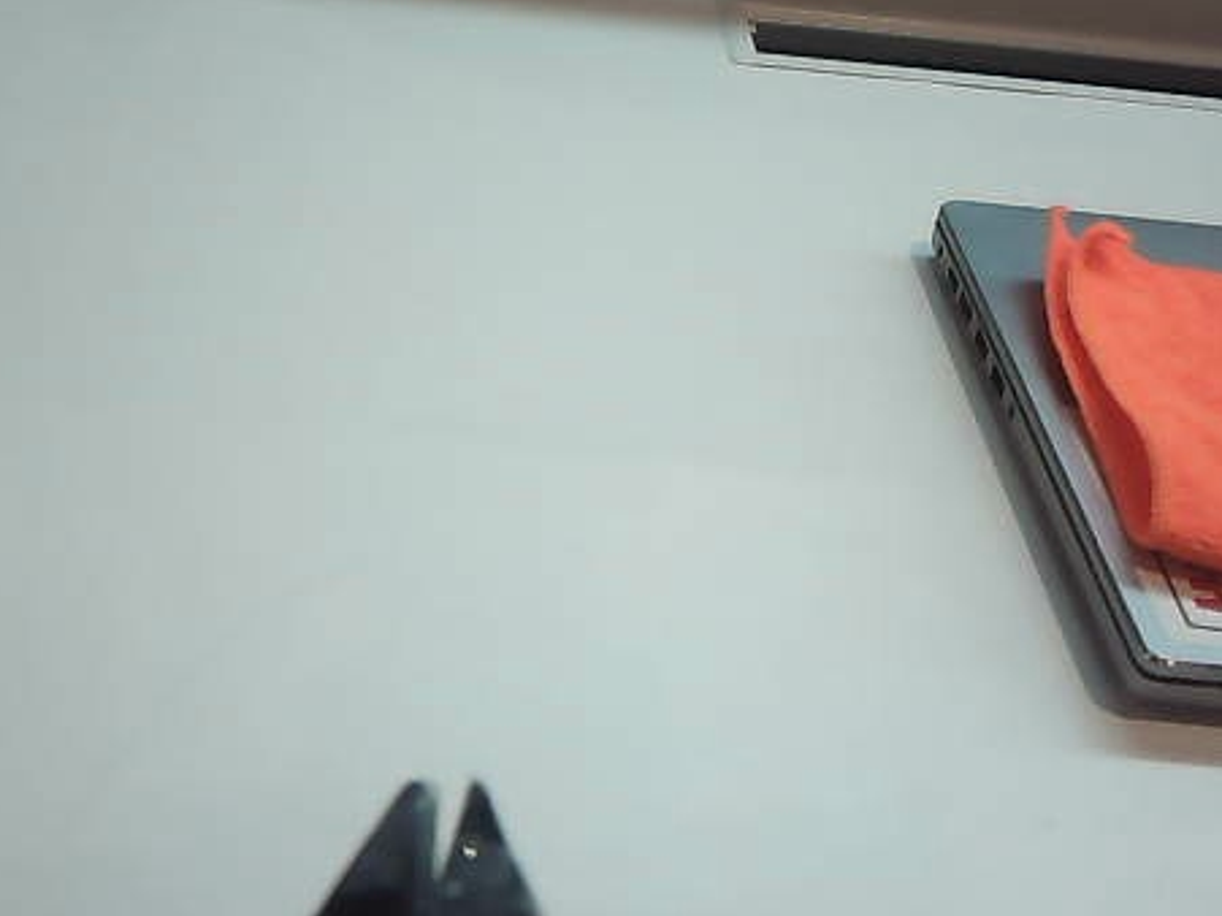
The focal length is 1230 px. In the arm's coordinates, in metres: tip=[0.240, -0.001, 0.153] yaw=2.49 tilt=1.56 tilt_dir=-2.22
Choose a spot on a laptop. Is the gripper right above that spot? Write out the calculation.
Laptop: pixel (1196, 646)
Going straight down, the gripper lands: below the image
Offset right in the image ≈ 0.162 m
Offset up in the image ≈ 0.150 m
Image right, in the arm's axes = (cos(yaw), sin(yaw)) = (cos(2.49), sin(2.49)) = (-0.795, 0.606)
Image up, in the arm's axes = (-sin(yaw), cos(yaw)) = (-0.606, -0.795)
Move = offset right · image right + offset up · image up = 0.162 · (-0.795, 0.606) + 0.150 · (-0.606, -0.795) = (-0.220, -0.021) m
New position = tip + move = (0.240, -0.001) + (-0.220, -0.021) = (0.020, -0.022) m
Distance to move = √((-0.220)² + (-0.021)²) = 0.221 m
Lined up (within 0.02 m)? 0.221 ≥ 0.02, so no
